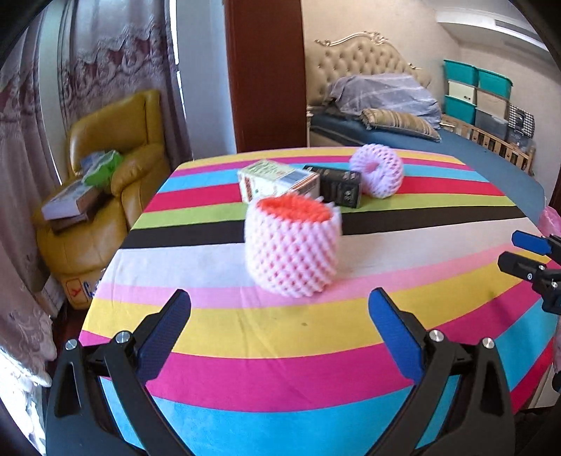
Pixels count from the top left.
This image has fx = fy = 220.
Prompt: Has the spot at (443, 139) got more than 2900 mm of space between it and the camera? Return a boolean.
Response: false

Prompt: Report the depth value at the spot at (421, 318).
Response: The range from the camera to the spot at (421, 318) is 151 mm.

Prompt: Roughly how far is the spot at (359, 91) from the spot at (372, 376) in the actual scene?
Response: The straight-line distance between the spot at (359, 91) and the spot at (372, 376) is 1815 mm.

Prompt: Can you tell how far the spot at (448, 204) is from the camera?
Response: Measured from the camera, the spot at (448, 204) is 290 mm away.

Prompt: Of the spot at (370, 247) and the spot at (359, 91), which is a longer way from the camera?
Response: As for the spot at (370, 247) and the spot at (359, 91), the farther away is the spot at (359, 91).

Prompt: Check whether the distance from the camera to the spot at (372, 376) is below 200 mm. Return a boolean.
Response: true

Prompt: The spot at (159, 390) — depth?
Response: From the look of it, the spot at (159, 390) is 114 mm from the camera.

